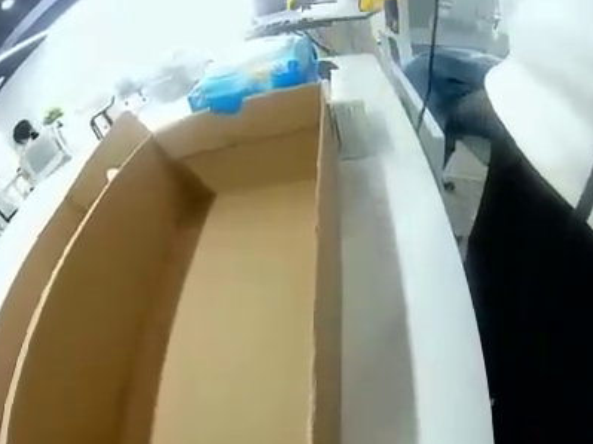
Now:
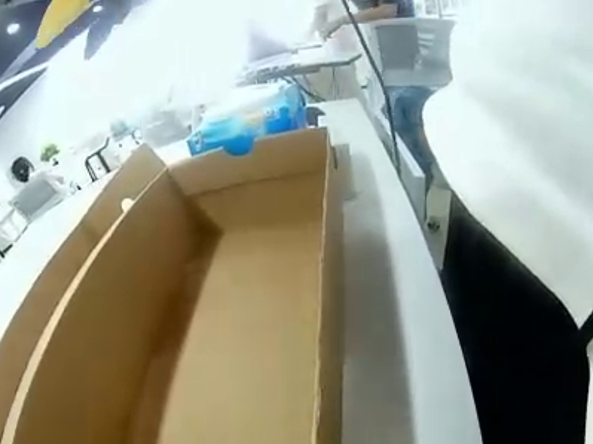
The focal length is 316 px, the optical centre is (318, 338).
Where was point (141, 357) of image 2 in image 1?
[135, 329]
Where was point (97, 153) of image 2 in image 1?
[102, 113]
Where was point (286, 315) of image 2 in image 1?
[287, 285]
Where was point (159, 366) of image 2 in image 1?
[154, 338]
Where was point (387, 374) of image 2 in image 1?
[394, 358]
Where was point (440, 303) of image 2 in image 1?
[456, 281]
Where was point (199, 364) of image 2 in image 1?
[195, 337]
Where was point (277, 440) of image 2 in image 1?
[273, 424]
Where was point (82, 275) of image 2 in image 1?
[69, 249]
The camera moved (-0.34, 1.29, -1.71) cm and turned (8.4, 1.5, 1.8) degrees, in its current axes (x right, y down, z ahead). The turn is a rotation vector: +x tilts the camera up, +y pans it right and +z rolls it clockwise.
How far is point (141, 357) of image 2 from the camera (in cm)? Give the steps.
In image 1: (135, 329)
Lens distortion: too large to triangulate
Depth: about 21.5 cm
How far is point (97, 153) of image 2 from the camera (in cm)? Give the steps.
In image 1: (102, 113)
Lens distortion: too large to triangulate
Depth: about 236.6 cm
